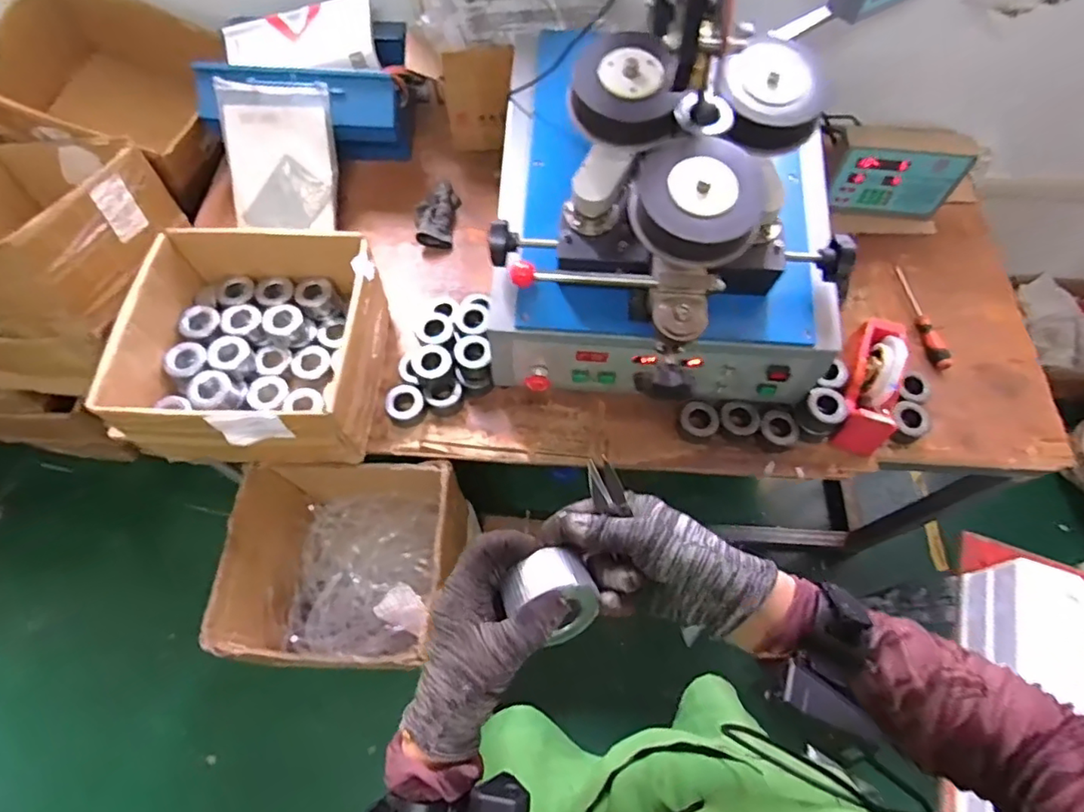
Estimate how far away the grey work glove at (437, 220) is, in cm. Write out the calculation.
Endpoints: (444, 181), (431, 248)
Real span ≈ 13.3 cm
Apparent span = sqrt((444 - 431)^2 + (248 - 181)^2) = 68 px
Focal length ≈ 580 px
Distance from the camera = focal length * real span / apparent span = 580 * 13.3 / 68 = 113.4 cm
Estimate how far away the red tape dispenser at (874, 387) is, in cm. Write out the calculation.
Endpoints: (883, 318), (860, 455)
Real span ≈ 21.9 cm
Apparent span = sqrt((883 - 860)^2 + (455 - 318)^2) = 139 px
Distance from the camera = focal length * real span / apparent span = 580 * 21.9 / 139 = 91.4 cm
